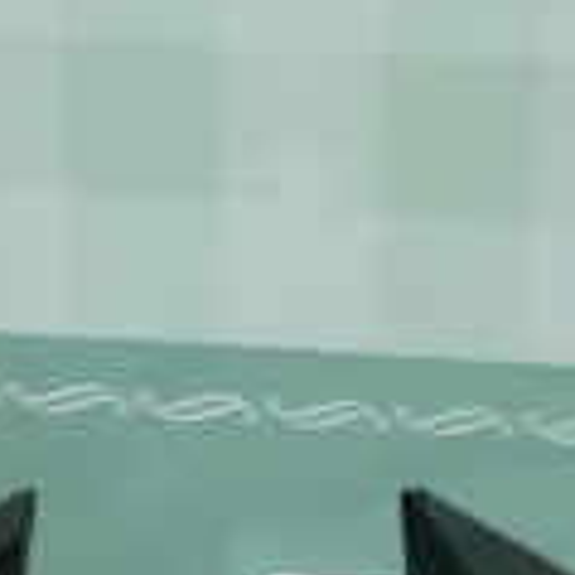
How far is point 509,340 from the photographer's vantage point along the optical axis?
1.026 ft

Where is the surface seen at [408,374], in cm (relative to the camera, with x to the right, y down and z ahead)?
(3.4, 2.4, 31.2)

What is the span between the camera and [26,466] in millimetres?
308

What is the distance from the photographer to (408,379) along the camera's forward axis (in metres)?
0.312

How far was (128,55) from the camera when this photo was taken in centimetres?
27.7

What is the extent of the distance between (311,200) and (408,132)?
3.0 centimetres

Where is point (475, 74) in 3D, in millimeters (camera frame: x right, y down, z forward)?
(48, -54, 289)

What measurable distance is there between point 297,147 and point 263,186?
0.52 inches

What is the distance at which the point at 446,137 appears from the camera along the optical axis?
0.293 metres

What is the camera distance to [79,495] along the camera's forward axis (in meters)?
0.313

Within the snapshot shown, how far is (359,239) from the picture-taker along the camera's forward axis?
0.299 meters

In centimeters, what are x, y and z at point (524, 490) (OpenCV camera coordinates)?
(6.9, 5.9, 32.8)

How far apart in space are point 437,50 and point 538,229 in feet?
0.185

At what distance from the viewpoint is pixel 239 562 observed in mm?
324

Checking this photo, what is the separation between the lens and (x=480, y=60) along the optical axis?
0.288 m

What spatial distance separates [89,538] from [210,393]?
0.189 ft

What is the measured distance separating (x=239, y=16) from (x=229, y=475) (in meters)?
0.127

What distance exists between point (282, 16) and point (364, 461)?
0.126 m
